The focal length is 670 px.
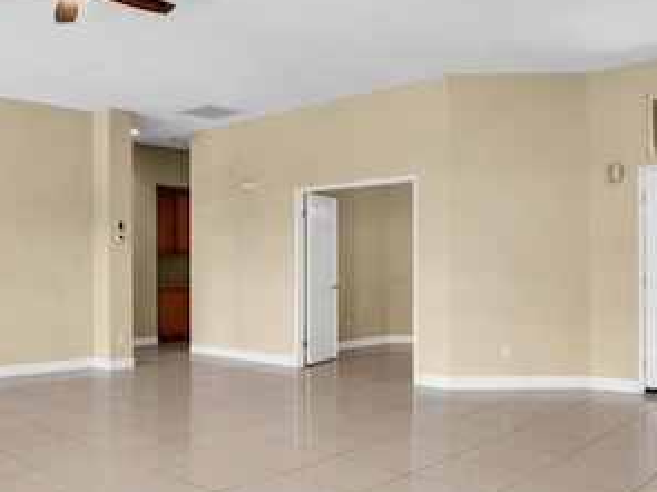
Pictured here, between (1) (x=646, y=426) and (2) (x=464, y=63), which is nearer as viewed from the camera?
(1) (x=646, y=426)

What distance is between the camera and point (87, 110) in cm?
749

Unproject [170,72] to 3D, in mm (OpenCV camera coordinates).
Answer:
(-1500, -1615, 6185)

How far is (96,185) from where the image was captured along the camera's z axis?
7524 mm

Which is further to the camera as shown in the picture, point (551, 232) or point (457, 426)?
point (551, 232)

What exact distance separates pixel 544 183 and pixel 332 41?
2526mm

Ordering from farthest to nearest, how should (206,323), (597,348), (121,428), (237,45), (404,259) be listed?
(404,259) > (206,323) > (597,348) > (237,45) > (121,428)

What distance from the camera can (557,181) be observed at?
22.1ft

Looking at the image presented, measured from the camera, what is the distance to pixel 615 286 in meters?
6.62

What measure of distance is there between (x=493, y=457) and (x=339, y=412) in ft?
4.92

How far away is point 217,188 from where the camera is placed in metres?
8.54

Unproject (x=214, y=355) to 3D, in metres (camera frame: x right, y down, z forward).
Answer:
(-1.48, 1.41, 8.40)

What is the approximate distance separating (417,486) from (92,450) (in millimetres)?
2050

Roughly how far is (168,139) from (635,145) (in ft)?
18.9

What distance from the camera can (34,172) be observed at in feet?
23.0

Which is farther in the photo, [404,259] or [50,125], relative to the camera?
[404,259]

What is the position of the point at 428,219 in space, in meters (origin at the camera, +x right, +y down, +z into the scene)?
(0.93, -0.25, 6.76)

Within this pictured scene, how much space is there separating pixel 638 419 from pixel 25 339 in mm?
5809

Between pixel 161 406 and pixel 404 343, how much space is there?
534 centimetres

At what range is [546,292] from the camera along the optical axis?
21.9 feet

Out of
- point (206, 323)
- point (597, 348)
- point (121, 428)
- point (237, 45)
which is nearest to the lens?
point (121, 428)

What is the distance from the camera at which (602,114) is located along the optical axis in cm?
672

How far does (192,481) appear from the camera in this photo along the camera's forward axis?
3.56m
